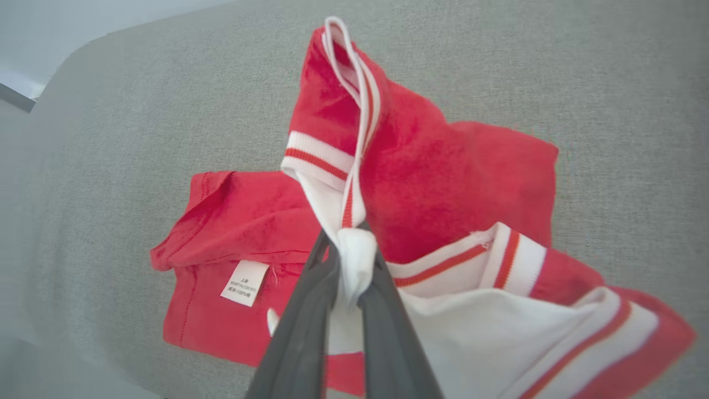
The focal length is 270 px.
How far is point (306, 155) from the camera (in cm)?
11.6
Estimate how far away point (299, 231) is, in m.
0.203
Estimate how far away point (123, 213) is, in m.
0.274
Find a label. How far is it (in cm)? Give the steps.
Pixel: (242, 287)
Edges: (235, 301), (252, 261)
Size in pixels = sqrt((252 - 235)^2 + (301 - 261)^2) = 43 px
Physical size ≈ 3.3 cm
Distance from the camera = focal length * physical size / size in pixels = 270 * 3.3 / 43 = 20.7 cm
